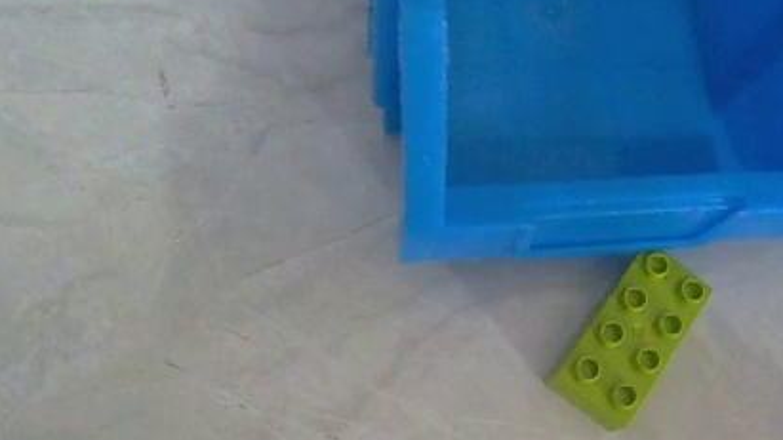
Prompt: Can you tell me if the lime-green brick located at [633, 340] is narrow enough for a gripper that opens to 0.02 metres?
(A) Yes
(B) No
Response: B

Prompt: Which way, right or left, should the lime-green brick located at [633, 340] be shifted to be centred horizontally in the image?
(A) right
(B) left
Response: B

